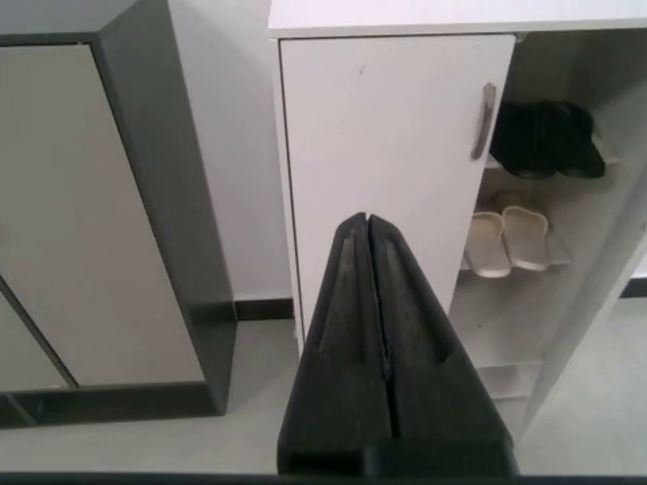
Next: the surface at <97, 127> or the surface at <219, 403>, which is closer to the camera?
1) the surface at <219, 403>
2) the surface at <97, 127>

2

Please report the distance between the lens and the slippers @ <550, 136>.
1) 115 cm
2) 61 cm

2

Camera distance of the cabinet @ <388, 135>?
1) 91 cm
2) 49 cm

2

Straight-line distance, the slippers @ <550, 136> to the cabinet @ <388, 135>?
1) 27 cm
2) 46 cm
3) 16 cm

1

